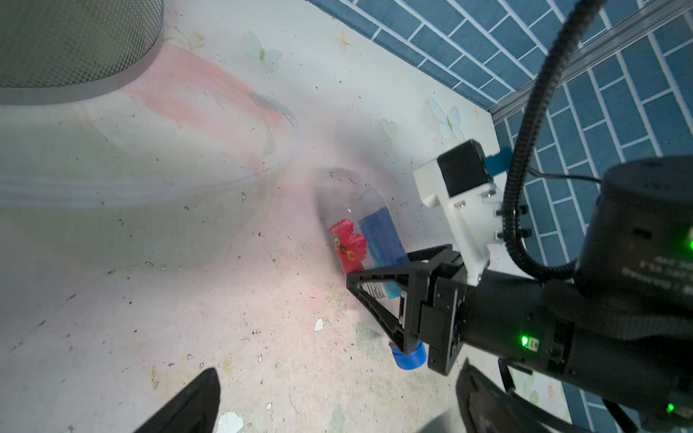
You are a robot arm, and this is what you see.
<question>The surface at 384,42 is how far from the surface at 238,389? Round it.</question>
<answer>0.55 m.</answer>
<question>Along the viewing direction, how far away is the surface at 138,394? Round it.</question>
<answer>0.16 m.</answer>
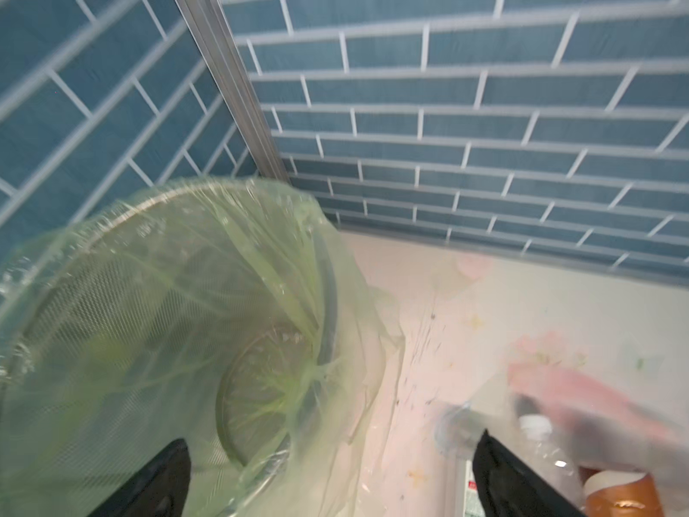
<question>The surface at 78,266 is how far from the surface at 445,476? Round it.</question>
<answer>0.46 m.</answer>
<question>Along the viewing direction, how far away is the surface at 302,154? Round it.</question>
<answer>0.51 m.</answer>
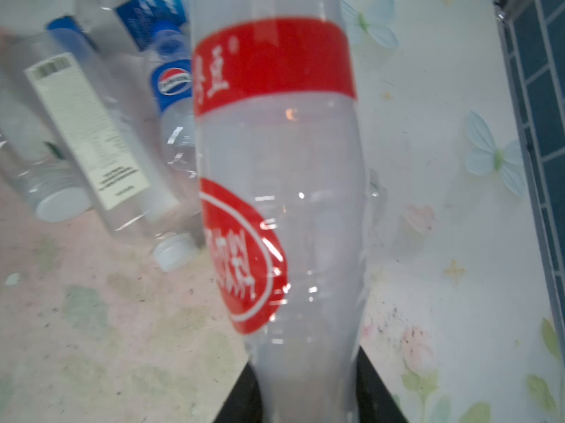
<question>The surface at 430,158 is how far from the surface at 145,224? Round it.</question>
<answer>0.31 m.</answer>
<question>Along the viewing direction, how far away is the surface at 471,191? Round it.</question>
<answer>0.27 m.</answer>
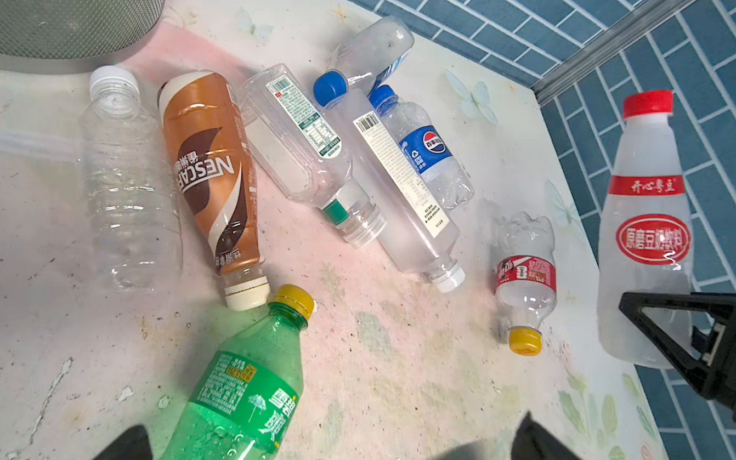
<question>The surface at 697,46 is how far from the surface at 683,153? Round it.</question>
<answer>0.16 m.</answer>
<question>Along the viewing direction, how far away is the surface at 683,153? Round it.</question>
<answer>0.65 m.</answer>
